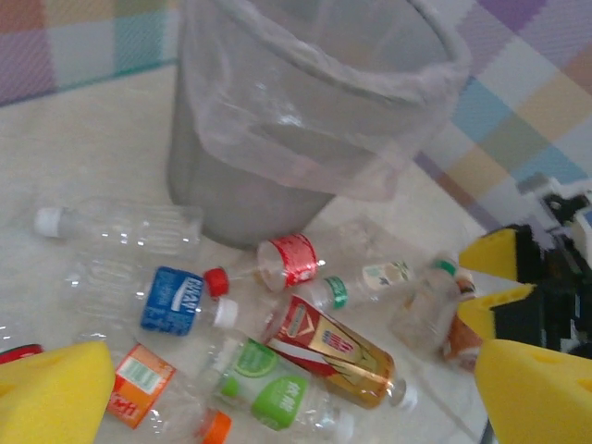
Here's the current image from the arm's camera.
Which is nearer to the camera, would you say: the spot at <206, 77> or the spot at <310, 360>? Answer: spot at <206, 77>
Which is nearer to the camera, would you say: the spot at <99, 103> or the spot at <45, 266>? Answer: spot at <45, 266>
Which is nearer to the camera, would you say: the spot at <487, 360> or the spot at <252, 410>? Answer: spot at <487, 360>
